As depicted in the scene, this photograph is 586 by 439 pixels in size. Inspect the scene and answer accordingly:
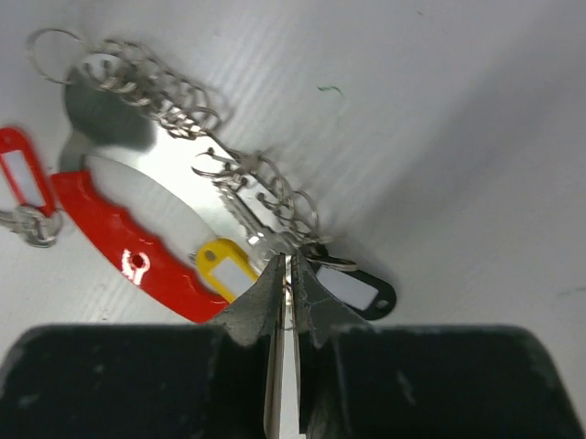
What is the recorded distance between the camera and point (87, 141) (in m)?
0.170

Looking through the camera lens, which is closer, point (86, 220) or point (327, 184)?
point (327, 184)

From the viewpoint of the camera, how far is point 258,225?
0.548 feet

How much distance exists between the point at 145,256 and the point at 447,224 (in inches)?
5.70

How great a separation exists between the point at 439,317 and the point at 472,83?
102 mm

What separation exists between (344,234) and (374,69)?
2.74 inches

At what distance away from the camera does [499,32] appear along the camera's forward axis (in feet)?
0.417

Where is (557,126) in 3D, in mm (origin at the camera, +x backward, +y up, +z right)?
(-133, 35, 99)

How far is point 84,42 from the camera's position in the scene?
15.5cm

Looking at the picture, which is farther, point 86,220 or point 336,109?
point 86,220

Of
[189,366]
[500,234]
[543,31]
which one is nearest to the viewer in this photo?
[189,366]

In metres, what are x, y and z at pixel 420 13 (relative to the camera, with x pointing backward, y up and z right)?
(-0.129, 0.076, 0.047)

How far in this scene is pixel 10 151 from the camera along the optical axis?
0.582 ft

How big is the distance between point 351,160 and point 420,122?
1.22 inches

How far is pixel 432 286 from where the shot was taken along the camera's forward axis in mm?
162

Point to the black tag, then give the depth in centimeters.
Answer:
[362,293], 16.7 centimeters

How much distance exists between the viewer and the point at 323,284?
167 mm

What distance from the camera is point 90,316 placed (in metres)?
0.205
